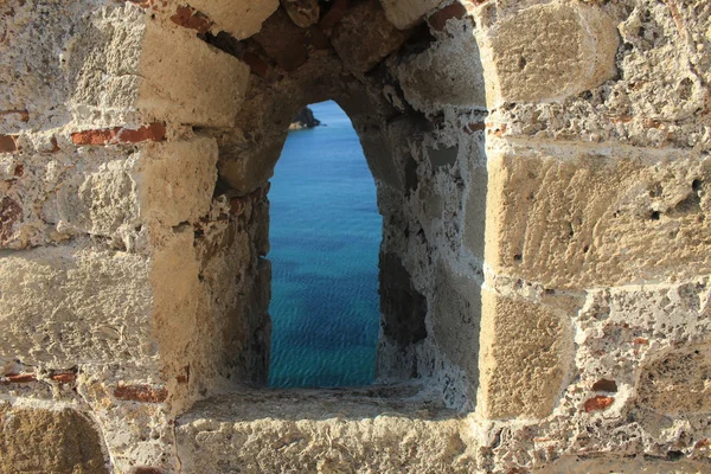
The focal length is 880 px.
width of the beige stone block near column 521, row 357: 0.19 m
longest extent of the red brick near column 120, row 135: 0.19 m
